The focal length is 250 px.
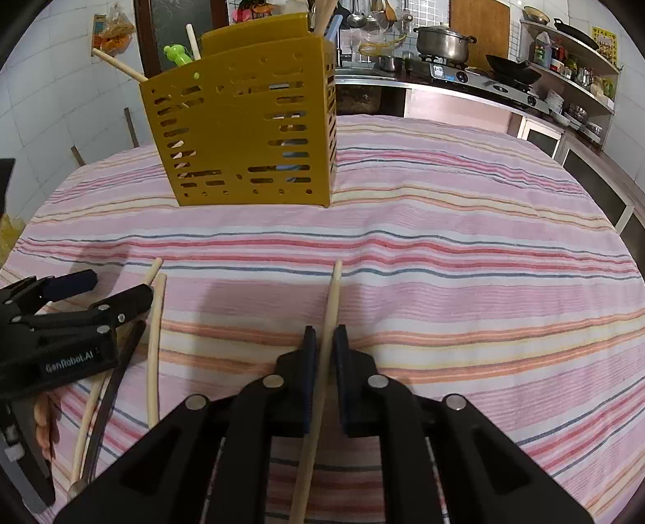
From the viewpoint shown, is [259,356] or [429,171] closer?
[259,356]

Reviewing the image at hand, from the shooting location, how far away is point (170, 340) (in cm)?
12.4

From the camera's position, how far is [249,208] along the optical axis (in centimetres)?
19.9

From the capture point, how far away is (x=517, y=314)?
0.121 m

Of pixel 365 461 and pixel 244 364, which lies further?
pixel 244 364

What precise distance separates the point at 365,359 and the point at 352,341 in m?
0.027

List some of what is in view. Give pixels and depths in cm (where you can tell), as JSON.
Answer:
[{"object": "green-topped utensil", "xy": [178, 55]}, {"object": "striped tablecloth", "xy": [447, 251], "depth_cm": 15.7}, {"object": "dark-handled utensil", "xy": [109, 393]}, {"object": "yellow perforated utensil holder", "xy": [249, 132], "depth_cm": 16.2}, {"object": "steel pot", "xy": [445, 41]}]

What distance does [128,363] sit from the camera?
0.370 feet

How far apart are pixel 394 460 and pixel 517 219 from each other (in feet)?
0.742

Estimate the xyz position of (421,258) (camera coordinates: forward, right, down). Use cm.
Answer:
(15.5, 6.4, -0.3)

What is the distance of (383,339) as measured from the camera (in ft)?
0.400

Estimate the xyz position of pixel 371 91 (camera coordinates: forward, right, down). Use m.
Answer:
(0.828, 0.192, -0.674)

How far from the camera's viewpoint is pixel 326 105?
14.7 cm

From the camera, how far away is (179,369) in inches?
4.44

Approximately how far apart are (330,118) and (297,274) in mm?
113

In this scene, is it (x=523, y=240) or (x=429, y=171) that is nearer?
(x=523, y=240)

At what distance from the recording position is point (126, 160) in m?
0.333

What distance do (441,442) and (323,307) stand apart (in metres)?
0.092
